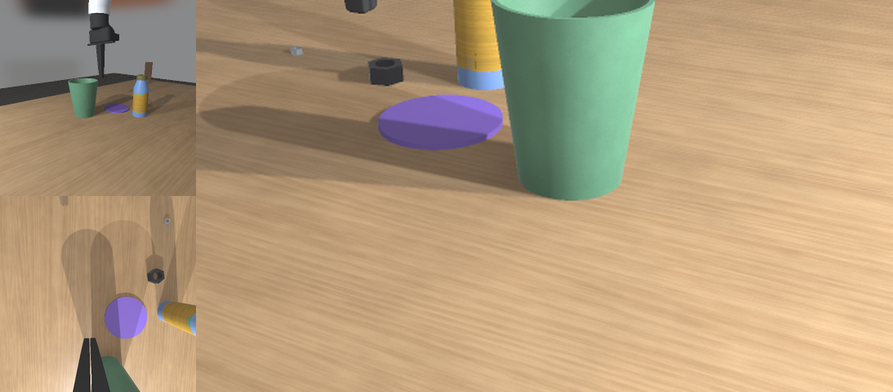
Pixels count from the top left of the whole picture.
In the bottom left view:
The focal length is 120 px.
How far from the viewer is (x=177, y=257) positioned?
0.249 metres

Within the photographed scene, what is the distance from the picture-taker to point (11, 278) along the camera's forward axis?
0.214m

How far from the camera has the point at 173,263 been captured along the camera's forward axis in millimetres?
249

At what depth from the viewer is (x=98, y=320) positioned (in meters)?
0.240

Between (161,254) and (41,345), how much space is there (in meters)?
0.308

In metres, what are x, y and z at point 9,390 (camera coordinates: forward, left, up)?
(0.229, 0.186, -0.203)

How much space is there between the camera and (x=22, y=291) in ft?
0.717

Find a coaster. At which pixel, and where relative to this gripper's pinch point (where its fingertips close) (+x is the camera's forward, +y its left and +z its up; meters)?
(125, 317), offset (0.105, -0.066, 0.009)

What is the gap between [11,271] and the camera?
21.3cm

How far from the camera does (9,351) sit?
0.734 ft

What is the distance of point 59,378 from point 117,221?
1.122 ft

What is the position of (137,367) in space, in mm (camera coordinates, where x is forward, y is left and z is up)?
(257, -82, -157)

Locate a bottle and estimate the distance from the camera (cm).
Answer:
(191,319), 17.6 cm

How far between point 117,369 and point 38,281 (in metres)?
0.218

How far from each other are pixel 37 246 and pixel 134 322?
246 millimetres

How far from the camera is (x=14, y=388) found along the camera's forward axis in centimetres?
23.0

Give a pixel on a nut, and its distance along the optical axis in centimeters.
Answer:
(159, 274), 24.2 centimeters
